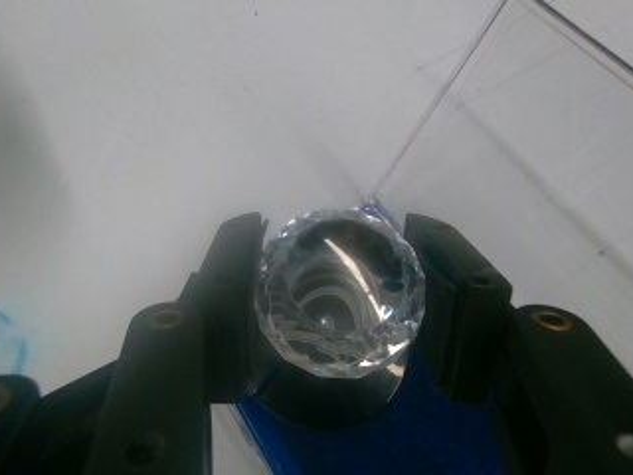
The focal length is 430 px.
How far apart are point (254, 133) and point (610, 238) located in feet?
0.529

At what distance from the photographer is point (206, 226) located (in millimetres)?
181

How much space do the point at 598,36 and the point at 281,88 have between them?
17.2 centimetres

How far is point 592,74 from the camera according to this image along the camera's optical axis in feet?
0.733

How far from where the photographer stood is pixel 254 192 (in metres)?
0.188

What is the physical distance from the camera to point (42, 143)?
196 mm

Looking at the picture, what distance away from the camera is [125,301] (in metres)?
0.166

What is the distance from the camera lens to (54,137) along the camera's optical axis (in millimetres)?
198

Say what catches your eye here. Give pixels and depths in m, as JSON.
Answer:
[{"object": "blue box", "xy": [374, 436], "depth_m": 0.137}]

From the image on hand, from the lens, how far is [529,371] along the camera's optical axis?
63 mm

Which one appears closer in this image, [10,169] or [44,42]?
[10,169]

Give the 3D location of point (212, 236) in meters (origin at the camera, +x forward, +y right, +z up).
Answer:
(0.179, -0.044, 0.000)

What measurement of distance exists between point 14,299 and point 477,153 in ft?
0.679

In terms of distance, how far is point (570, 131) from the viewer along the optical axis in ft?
0.681

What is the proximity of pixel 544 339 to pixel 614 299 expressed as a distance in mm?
135

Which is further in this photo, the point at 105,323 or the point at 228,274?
the point at 105,323

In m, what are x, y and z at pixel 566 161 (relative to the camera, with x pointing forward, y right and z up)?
(0.200, 0.114, 0.035)

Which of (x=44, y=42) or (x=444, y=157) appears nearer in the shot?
(x=444, y=157)
